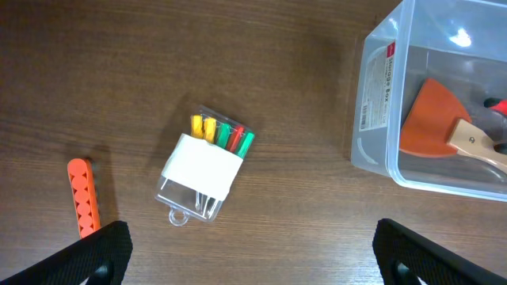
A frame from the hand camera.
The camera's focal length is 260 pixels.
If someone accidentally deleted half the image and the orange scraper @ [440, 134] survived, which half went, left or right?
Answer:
Left
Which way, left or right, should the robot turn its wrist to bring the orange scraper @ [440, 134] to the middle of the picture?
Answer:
Right
